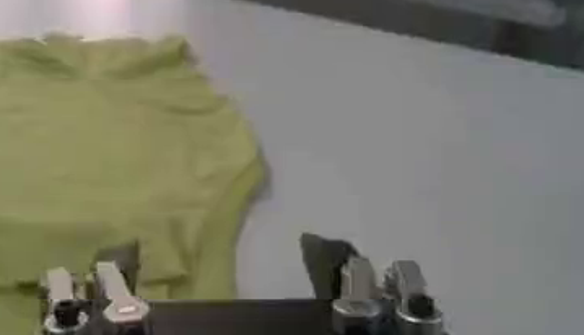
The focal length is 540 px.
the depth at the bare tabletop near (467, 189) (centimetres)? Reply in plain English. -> Close to 45.6 cm.
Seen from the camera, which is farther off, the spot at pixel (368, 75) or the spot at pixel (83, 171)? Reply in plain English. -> That's the spot at pixel (368, 75).
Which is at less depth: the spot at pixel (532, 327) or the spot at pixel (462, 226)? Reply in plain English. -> the spot at pixel (532, 327)
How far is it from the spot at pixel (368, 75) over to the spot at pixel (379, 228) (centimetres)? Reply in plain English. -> approx 25.1 cm
